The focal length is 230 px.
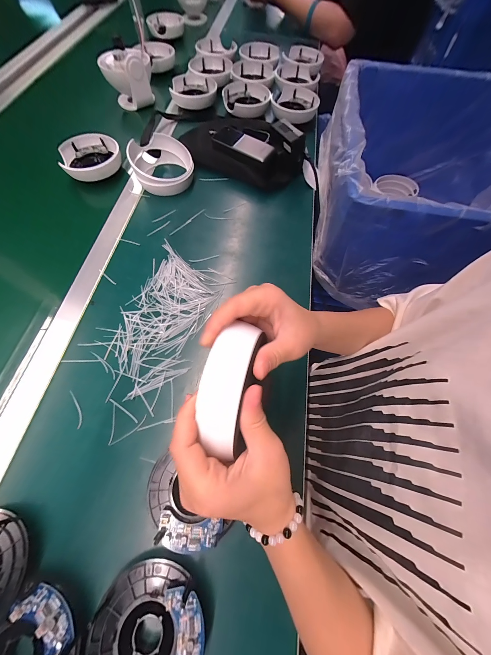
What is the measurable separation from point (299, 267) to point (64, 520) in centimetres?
46.1

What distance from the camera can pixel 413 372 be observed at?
21.4 centimetres

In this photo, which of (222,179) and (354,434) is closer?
(354,434)

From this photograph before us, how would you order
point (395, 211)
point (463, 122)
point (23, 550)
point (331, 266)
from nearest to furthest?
point (23, 550) → point (395, 211) → point (331, 266) → point (463, 122)

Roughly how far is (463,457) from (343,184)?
1.103 feet

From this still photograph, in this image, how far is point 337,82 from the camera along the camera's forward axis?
1.05 meters

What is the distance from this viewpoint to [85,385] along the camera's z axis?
30.9 centimetres

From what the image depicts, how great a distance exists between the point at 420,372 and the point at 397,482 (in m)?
0.10

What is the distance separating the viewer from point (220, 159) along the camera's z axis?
1.561ft

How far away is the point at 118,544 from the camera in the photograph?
0.790 feet

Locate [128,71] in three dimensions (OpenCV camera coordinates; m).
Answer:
(-0.266, -0.584, 0.525)

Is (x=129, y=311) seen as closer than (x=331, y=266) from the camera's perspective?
Yes

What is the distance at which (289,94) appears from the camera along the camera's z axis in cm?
61.7

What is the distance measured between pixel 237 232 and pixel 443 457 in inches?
16.13

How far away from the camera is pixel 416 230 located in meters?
0.34

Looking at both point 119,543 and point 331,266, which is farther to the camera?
point 331,266

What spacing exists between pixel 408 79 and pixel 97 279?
2.546 ft

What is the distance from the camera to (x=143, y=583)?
0.22 meters

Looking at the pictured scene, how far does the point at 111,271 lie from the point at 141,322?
114mm

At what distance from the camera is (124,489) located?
10.42 inches

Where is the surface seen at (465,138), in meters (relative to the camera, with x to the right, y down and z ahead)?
(0.539, -0.461, 0.561)

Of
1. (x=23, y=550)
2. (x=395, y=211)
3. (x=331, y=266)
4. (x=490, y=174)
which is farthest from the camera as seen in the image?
(x=490, y=174)

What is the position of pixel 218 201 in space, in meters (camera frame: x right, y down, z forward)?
(-0.055, -0.262, 0.477)
